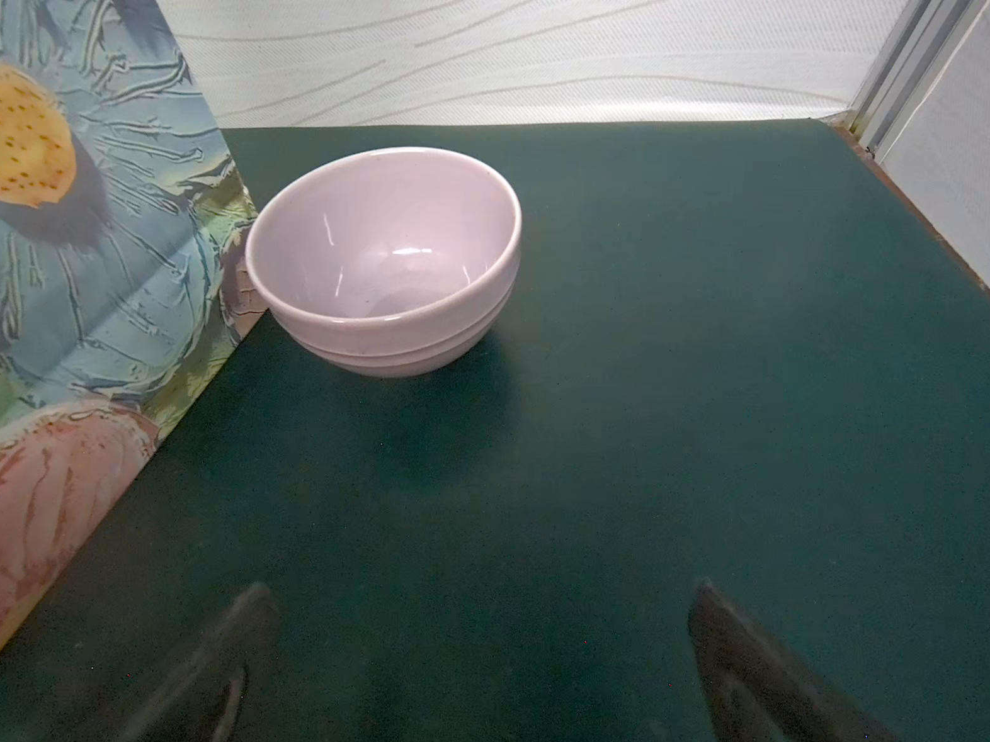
(1) I'm trying to aim at the lilac bowl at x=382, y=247 — tell me the sideways and up/down shift. Measure in cm. No need to be exact.
Solution: Slide 5 cm left and 4 cm up.
(2) Give the along-axis distance from the fingertip plane to the lilac bowl. Measure in cm. No need to be exact.
Solution: Around 18 cm to go.
